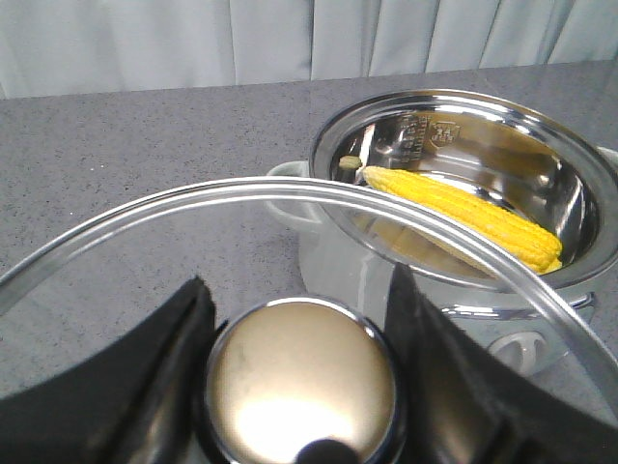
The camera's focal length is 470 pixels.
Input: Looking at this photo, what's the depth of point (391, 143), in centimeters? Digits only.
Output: 45.4
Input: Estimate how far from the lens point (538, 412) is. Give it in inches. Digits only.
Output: 2.8
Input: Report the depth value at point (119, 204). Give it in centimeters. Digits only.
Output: 52.3
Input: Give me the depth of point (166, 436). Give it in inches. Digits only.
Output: 3.4
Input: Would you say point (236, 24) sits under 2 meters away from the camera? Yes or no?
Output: Yes.
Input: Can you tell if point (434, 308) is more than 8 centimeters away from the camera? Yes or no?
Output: Yes.
